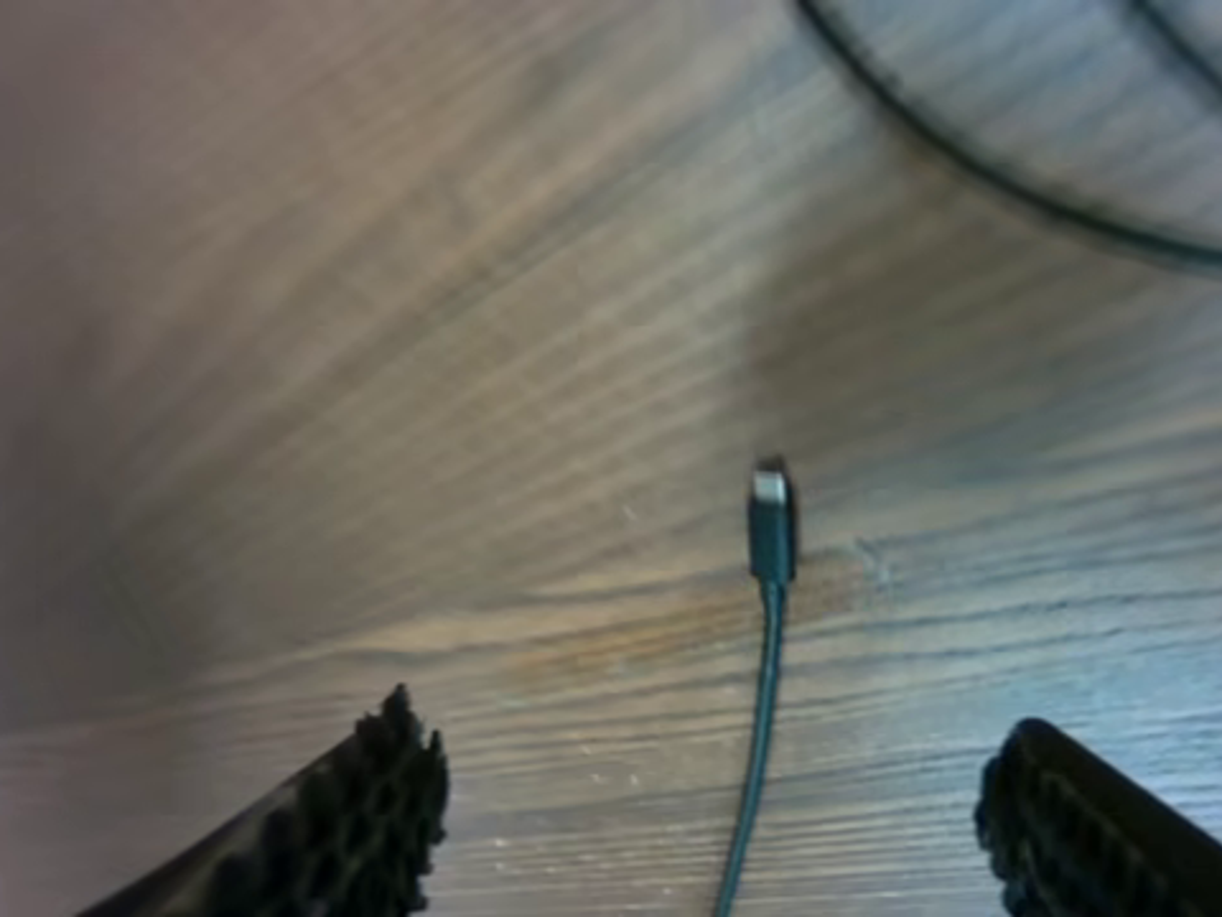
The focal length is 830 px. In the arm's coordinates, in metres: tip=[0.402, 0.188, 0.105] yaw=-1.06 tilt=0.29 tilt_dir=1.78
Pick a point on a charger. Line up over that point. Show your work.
Charger: pixel (772, 526)
Going straight down, the gripper lands at: (863, 453)
Gap right in the image: about -0.020 m
Gap up in the image: about -0.019 m
Image right, in the arm's axes = (cos(yaw), sin(yaw)) = (cos(-1.06), sin(-1.06)) = (0.489, -0.872)
Image up, in the arm's axes = (-sin(yaw), cos(yaw)) = (0.872, 0.489)
Move = gap right * image right + gap up * image up = -0.020 * (0.489, -0.872) + (-0.019) * (0.872, 0.489) = (-0.026, 0.008) m
New position = tip + move = (0.402, 0.188) + (-0.026, 0.008) = (0.376, 0.196) m
Length of the move = sqrt((-0.026)^2 + 0.008^2) = 0.027 m
Lined up already (within 0.02 m)? 0.027 >= 0.02, so no
